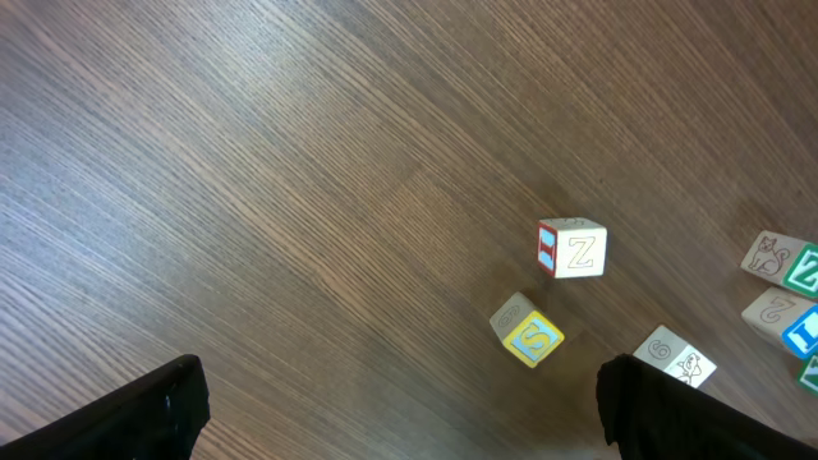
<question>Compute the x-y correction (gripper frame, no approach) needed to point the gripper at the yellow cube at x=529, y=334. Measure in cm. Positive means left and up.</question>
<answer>[-7.3, -9.6]</answer>
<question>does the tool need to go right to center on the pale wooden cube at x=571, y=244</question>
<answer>Yep.</answer>
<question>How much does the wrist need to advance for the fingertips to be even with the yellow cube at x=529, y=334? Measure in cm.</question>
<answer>13.0</answer>
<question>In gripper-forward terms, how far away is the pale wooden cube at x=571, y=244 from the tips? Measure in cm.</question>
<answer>14.5</answer>
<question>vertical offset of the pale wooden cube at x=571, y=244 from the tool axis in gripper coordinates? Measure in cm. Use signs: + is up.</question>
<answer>-4.2</answer>
